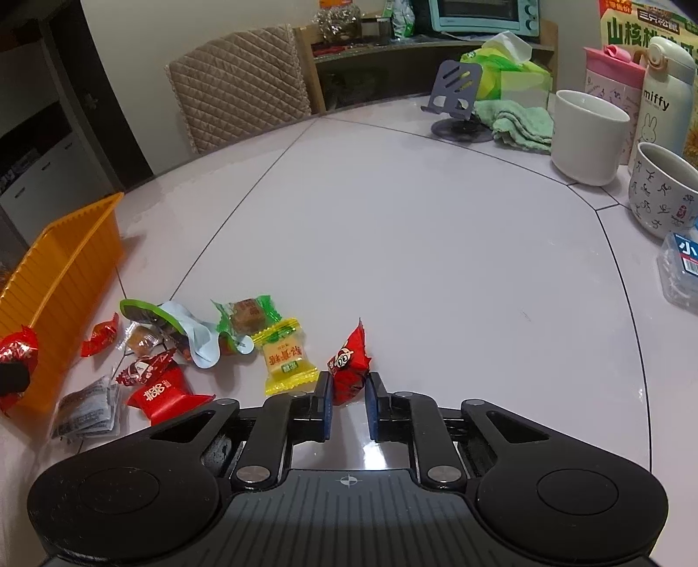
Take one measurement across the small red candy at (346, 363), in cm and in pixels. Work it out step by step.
Physical size ≈ 2.1 cm
Opposite edges: (327, 366), (371, 360)
Apparent size = sqrt((371 - 327)^2 + (366 - 360)^2) = 44 px
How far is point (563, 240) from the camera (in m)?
0.22
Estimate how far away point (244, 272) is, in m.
0.26
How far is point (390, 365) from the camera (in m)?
0.18
